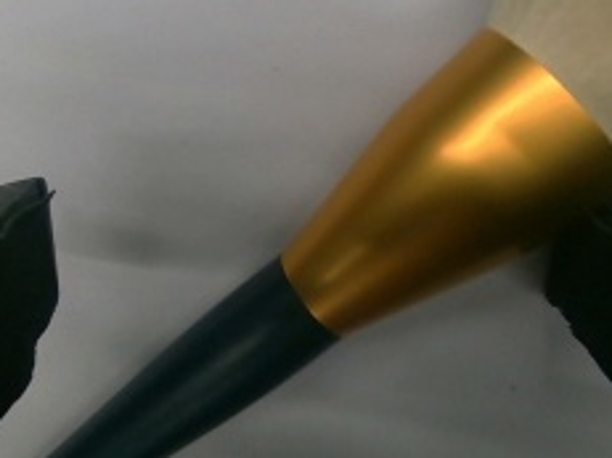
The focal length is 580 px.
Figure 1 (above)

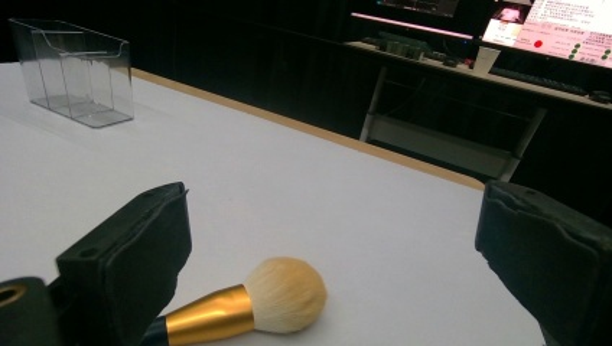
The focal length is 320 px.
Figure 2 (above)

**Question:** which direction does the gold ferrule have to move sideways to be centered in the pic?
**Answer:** right

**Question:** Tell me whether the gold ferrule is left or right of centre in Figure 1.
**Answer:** right

